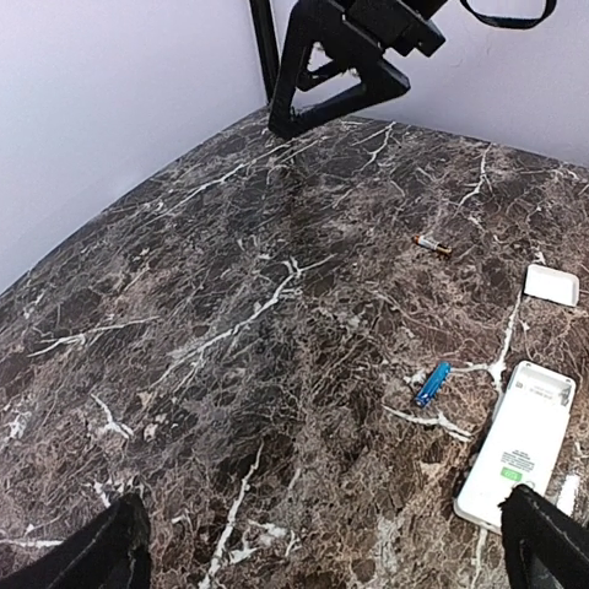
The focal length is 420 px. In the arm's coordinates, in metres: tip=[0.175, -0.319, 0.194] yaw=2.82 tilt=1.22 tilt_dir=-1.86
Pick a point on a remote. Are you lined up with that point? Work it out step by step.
Remote: at (522, 430)
Spot straight below the gripper: below the image
Gap right in the image: about 0.126 m
Gap up in the image: about 0.095 m
Image right, in the arm's axes = (cos(yaw), sin(yaw)) = (cos(2.82), sin(2.82)) = (-0.949, 0.316)
Image up, in the arm's axes = (-sin(yaw), cos(yaw)) = (-0.316, -0.949)
Move = gap right * image right + gap up * image up = 0.126 * (-0.949, 0.316) + 0.095 * (-0.316, -0.949) = (-0.150, -0.050) m
Goal = tip + move = (0.175, -0.319) + (-0.150, -0.050) = (0.025, -0.369) m
Distance to move = sqrt((-0.150)^2 + (-0.050)^2) = 0.158 m
Lined up (within 0.02 m)? 0.158 >= 0.02, so no
